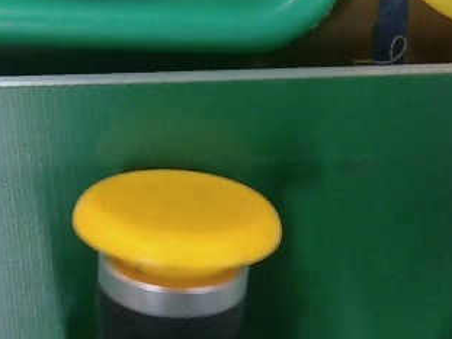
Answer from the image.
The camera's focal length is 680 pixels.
I'd like the real length of the yellow button, please. In metres, please. Return JSON. Answer: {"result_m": 0.04}
Quick one: depth of the yellow button in metres? Return JSON. Answer: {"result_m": 0.13}
